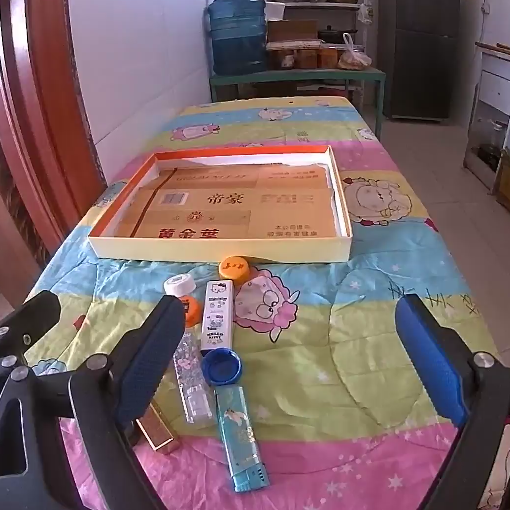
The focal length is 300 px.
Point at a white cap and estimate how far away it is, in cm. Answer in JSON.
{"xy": [178, 285], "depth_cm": 26.1}
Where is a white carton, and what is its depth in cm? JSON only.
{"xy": [220, 296], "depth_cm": 26.3}
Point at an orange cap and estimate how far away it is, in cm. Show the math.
Position in the image: (233, 267)
Edges: (221, 261), (249, 277)
Size in the image = sqrt((249 - 221)^2 + (277 - 261)^2) = 32 px
Physical size: about 3.2 cm
Depth = focal length * physical size / size in the image = 300 * 3.2 / 32 = 30.0 cm
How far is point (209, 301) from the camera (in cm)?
25.9
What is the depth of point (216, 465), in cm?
14.7
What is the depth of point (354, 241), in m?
0.336
